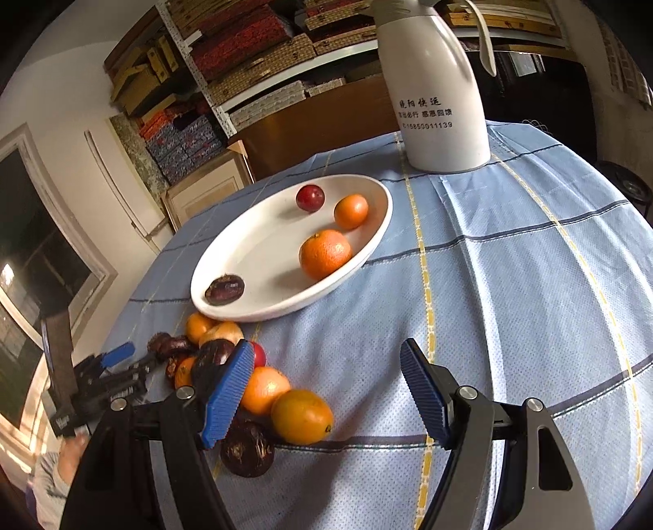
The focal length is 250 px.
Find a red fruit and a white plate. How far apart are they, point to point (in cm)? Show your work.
Red fruit: pixel (309, 197), depth ≈ 32.6 cm
White plate: pixel (259, 245), depth ≈ 34.1 cm
Difference across the image ≈ 9.4 cm
Depth difference = 34.1 - 32.6 = 1.5 cm
Straight-line distance = sqrt(difference across the image^2 + depth difference^2) = sqrt(9.4^2 + 1.5^2) = 9.5 cm
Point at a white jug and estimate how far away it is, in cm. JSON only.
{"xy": [449, 92], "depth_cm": 22.5}
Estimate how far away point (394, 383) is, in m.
0.15
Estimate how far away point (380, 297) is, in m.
0.20
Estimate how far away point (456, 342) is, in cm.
15.1
